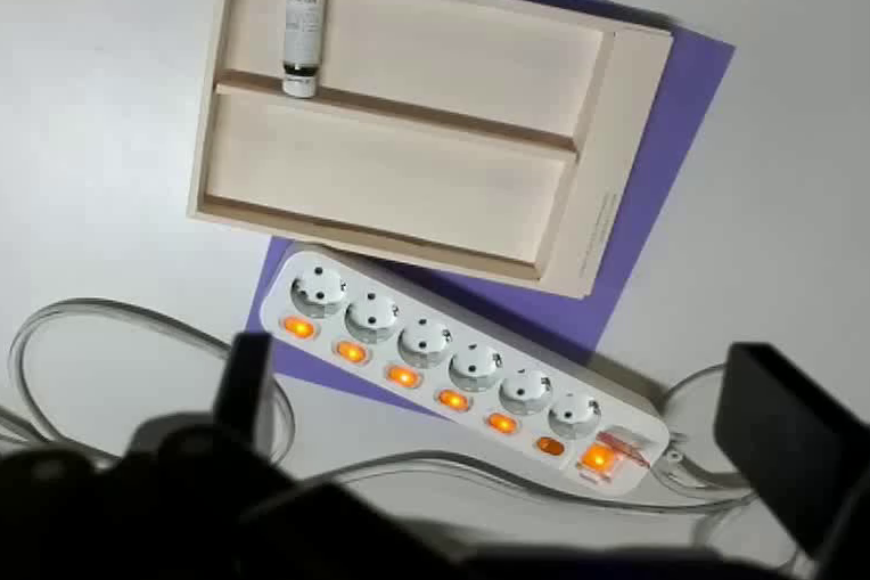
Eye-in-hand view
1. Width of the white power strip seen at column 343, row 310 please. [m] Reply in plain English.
The white power strip seen at column 343, row 310 is approximately 0.079 metres in width.
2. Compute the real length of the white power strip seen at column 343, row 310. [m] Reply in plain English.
The estimated length of the white power strip seen at column 343, row 310 is 0.313 metres.
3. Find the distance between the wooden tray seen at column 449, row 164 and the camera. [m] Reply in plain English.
The wooden tray seen at column 449, row 164 sits 0.567 metres from the camera.
